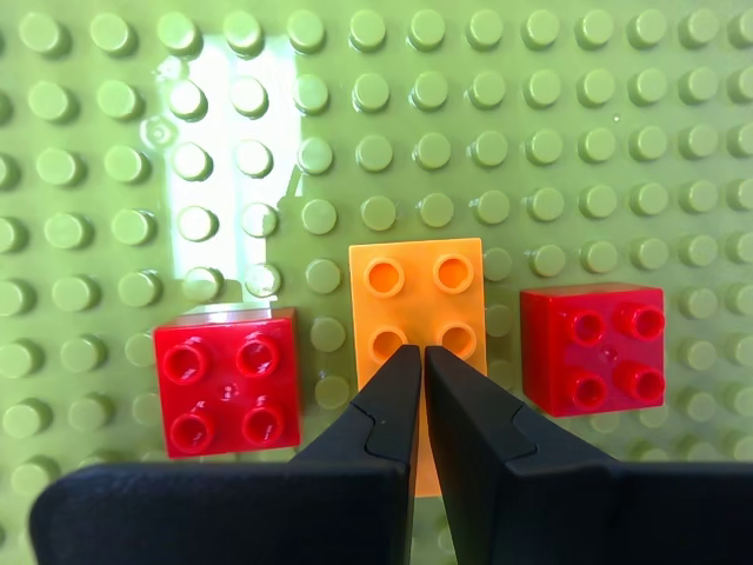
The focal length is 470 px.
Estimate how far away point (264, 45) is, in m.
0.119
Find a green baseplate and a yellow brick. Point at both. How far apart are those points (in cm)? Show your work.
Green baseplate: at (472, 117), depth ~ 12.6 cm
Yellow brick: at (418, 276), depth ~ 11.1 cm
Difference in the image plane ~ 4.6 cm
Depth difference = 12.6 - 11.1 = 1.5 cm
Total distance = sqrt(difference in the image plane**2 + depth difference**2) = sqrt(4.6**2 + 1.5**2) = 4.8 cm
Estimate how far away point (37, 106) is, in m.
0.113
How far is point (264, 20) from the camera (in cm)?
11.8
